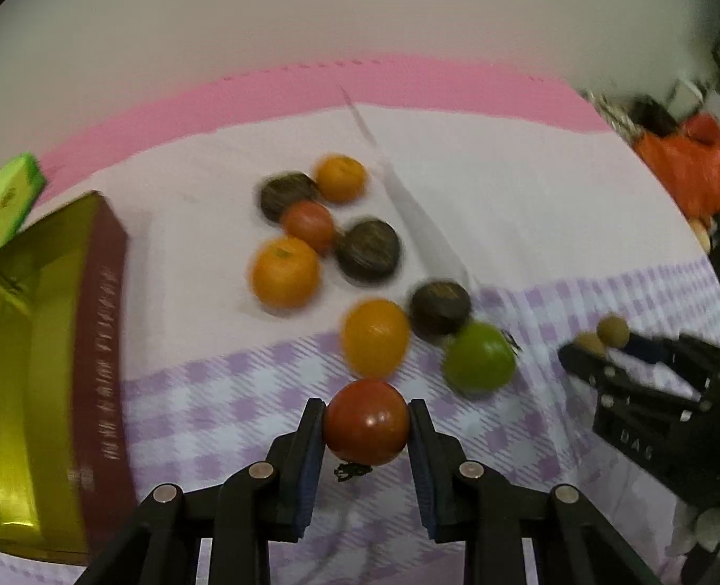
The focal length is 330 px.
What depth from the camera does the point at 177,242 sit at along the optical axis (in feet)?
0.678

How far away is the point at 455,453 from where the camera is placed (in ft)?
0.269

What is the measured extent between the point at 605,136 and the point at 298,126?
48.8cm

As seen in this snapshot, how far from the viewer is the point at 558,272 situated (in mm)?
215

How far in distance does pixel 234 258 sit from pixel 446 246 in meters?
0.137

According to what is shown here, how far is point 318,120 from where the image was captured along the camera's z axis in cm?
29.2

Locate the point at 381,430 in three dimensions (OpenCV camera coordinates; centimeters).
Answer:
(0.7, 4.4, 9.8)

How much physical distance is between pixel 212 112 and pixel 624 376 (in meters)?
0.432

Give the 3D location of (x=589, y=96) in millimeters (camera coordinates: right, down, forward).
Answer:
(471, -429, 462)

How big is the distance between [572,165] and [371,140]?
0.800 feet

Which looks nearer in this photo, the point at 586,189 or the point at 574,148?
the point at 586,189

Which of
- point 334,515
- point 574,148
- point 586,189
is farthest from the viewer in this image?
point 574,148

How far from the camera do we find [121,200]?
0.230 meters

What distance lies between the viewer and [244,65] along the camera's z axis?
13.49 inches

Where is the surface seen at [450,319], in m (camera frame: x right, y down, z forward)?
(0.047, 0.013, 0.164)

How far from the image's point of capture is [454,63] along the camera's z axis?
409mm

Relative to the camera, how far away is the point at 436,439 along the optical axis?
0.087 metres

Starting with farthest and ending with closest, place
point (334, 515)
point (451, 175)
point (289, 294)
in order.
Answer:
point (451, 175) → point (289, 294) → point (334, 515)

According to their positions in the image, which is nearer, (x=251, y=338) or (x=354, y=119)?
(x=251, y=338)

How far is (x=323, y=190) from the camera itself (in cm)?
21.6

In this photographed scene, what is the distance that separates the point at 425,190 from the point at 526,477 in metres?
0.208

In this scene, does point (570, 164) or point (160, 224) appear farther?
point (570, 164)

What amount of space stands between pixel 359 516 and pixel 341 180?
200 mm
